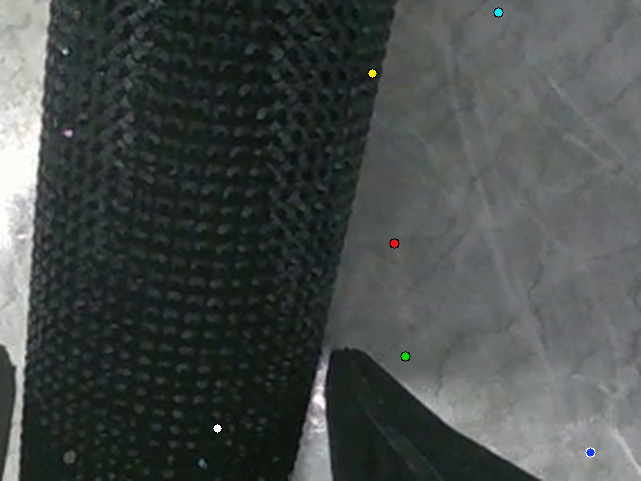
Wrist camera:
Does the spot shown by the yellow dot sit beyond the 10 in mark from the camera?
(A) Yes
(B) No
(B)
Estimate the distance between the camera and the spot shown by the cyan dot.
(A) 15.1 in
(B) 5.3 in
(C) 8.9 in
(B)
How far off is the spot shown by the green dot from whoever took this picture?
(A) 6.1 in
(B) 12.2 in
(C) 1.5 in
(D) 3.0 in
(A)
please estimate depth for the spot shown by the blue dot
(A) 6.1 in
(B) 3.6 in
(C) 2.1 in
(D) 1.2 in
(A)
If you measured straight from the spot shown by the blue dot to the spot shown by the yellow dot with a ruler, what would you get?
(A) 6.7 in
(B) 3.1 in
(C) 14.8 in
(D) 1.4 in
(B)
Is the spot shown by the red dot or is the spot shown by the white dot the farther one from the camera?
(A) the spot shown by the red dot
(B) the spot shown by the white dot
(A)
